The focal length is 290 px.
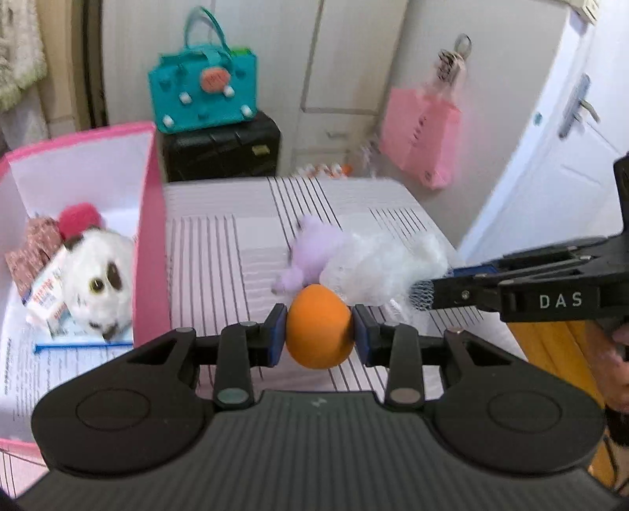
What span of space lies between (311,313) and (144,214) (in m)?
0.130

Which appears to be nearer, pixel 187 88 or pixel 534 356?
pixel 187 88

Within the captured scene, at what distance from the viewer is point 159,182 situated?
0.269 m

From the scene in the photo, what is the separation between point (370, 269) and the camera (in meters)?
0.178

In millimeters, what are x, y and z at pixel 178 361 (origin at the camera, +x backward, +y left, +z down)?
(-71, 39, 33)

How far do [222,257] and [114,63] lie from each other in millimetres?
829

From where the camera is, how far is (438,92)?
31.35 inches

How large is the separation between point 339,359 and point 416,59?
3.667 ft

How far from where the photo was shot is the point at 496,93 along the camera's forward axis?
62.2cm

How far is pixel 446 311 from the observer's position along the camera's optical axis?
11.72 inches

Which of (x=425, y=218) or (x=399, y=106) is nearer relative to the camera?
(x=425, y=218)

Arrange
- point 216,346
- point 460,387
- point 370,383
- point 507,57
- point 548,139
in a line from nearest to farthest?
point 460,387 < point 216,346 < point 370,383 < point 507,57 < point 548,139

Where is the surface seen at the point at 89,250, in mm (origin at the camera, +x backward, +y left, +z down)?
(-158, 158, 5)

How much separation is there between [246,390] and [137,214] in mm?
319

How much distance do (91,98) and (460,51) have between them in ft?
3.488

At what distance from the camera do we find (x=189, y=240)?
0.300 meters

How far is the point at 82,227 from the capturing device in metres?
0.232

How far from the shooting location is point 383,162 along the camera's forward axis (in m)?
1.149

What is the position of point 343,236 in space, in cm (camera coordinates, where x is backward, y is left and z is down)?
(-29.5, -2.6, -0.6)

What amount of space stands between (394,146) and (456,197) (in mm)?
292

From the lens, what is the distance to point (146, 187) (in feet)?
0.619

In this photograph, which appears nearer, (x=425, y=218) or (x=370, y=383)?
(x=370, y=383)

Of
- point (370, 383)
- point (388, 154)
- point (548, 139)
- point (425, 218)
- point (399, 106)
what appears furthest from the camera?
point (388, 154)
